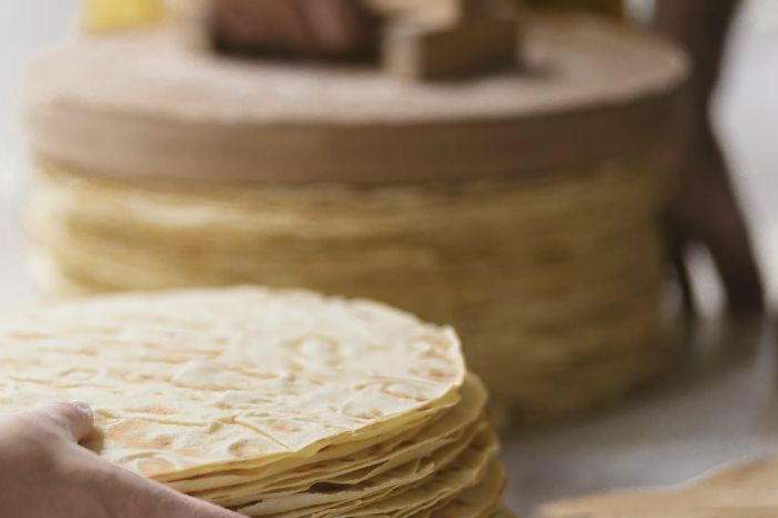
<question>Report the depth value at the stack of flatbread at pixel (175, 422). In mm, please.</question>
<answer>About 998 millimeters</answer>
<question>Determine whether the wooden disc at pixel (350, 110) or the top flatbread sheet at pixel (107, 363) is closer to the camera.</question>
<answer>The top flatbread sheet</answer>
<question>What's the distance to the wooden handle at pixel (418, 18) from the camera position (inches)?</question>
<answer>About 54.0 inches</answer>
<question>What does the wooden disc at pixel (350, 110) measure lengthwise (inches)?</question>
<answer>About 14.2 inches</answer>
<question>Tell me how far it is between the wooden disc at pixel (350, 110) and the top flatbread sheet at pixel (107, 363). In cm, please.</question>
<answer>About 28.6 centimeters</answer>
